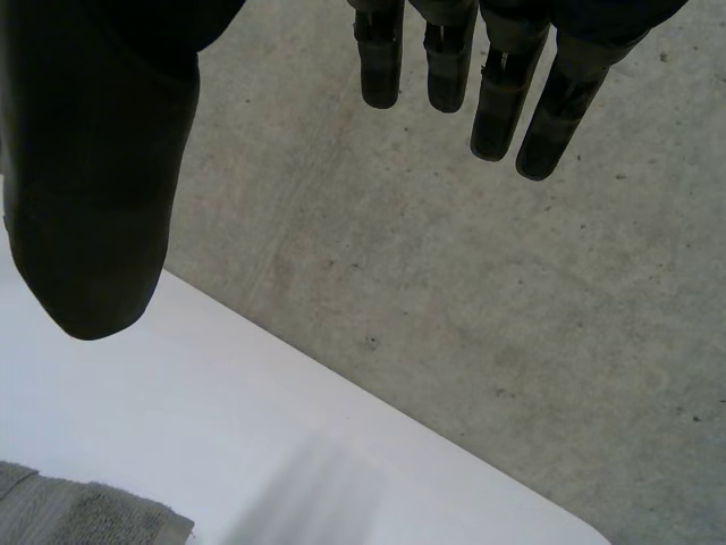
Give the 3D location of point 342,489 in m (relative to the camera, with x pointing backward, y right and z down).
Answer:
(-0.469, -0.018, 0.233)

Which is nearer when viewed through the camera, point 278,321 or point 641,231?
point 641,231

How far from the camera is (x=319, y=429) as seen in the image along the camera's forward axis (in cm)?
55.2

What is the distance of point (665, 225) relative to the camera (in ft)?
1.89

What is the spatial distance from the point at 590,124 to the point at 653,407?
391mm

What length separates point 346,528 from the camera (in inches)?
16.57

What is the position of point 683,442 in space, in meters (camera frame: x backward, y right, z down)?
(-0.599, 0.440, 0.235)

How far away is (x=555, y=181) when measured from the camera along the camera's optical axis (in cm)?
60.2

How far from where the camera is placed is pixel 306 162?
0.69 meters

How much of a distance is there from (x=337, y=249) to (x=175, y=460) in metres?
0.38

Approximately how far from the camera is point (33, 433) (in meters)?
0.37

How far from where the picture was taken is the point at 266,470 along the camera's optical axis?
0.45 meters

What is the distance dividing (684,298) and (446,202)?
1.098 feet

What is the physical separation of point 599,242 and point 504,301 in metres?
0.15

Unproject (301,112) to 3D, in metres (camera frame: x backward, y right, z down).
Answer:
(-0.681, -0.088, -0.238)

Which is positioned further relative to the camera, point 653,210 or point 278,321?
point 278,321

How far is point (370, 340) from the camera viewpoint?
2.278 feet

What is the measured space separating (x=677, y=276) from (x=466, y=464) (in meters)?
0.38

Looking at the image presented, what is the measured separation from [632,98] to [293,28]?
0.48 metres

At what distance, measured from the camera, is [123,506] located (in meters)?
0.28
